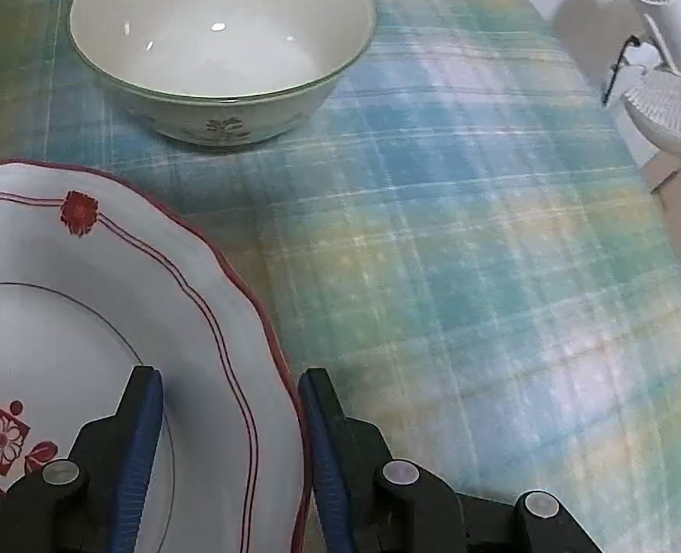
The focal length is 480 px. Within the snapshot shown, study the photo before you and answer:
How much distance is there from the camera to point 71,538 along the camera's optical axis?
5.9 centimetres

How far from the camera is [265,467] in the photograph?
0.328ft

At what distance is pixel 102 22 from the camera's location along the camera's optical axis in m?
0.162

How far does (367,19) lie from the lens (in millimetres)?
175

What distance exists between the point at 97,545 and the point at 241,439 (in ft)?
0.154

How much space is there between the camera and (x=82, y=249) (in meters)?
0.121

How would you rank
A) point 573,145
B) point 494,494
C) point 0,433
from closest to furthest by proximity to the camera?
point 0,433 < point 494,494 < point 573,145

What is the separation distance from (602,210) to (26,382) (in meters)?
0.302

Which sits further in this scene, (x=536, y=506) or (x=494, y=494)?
(x=494, y=494)

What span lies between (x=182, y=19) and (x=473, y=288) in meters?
0.188

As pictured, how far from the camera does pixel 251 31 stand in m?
0.214

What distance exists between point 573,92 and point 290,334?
10.73 inches

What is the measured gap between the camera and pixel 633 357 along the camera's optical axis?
0.228m

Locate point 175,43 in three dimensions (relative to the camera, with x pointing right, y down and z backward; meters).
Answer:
(-0.075, -0.113, -0.201)

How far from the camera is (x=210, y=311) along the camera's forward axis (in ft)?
0.373

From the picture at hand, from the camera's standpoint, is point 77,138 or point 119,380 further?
point 77,138

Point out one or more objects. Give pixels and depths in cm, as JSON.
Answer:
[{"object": "checked tablecloth", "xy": [464, 210], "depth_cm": 23.5}]

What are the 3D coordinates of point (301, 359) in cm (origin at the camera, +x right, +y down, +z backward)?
(-1.5, 3.3, -18.8)
